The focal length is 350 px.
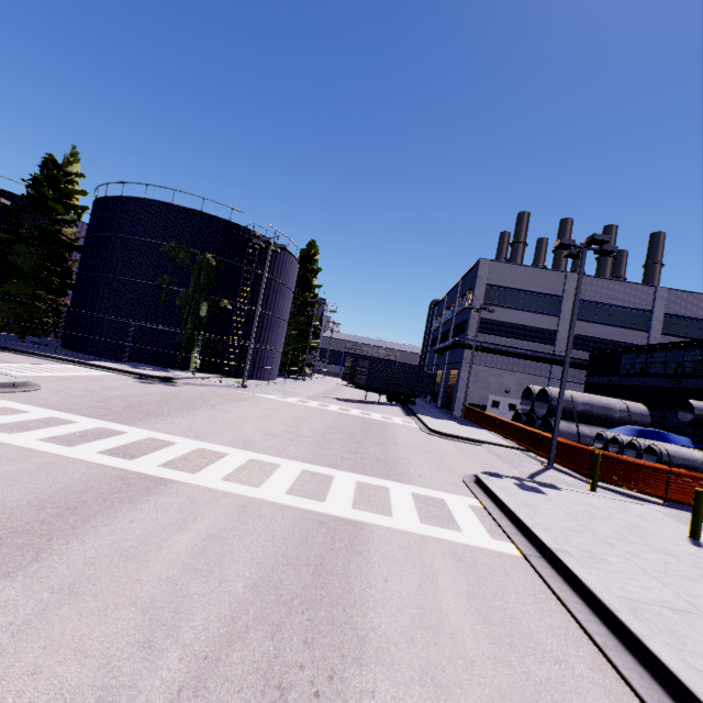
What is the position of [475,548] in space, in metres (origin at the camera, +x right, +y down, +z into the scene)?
(2.23, 3.56, 6.35)

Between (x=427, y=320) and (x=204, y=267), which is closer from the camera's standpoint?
(x=204, y=267)

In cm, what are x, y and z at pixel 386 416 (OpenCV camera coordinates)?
(231, 436, 2342)

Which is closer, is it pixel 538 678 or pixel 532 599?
pixel 538 678

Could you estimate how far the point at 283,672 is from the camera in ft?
10.4

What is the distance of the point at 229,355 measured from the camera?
2850cm

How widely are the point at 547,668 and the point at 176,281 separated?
2849cm

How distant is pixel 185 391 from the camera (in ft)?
59.6

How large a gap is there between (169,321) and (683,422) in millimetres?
29779

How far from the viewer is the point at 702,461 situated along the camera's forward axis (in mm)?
13938

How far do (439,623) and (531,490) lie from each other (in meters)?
7.31

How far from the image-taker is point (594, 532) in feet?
25.0

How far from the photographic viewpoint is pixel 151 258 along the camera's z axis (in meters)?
26.0

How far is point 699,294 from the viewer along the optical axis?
3206 cm

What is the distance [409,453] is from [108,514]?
33.3 ft

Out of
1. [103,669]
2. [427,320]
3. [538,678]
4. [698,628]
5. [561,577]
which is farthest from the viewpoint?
[427,320]

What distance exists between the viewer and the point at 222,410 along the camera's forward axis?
15000 millimetres

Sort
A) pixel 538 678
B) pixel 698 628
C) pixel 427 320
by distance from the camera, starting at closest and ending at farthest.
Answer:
pixel 538 678, pixel 698 628, pixel 427 320

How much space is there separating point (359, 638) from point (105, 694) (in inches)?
88.9

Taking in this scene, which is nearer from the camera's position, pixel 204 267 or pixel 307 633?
pixel 307 633

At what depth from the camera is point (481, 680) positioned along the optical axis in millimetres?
3479

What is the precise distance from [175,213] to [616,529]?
3014cm

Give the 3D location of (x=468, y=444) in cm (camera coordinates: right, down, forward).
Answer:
(608, 483, 1828)
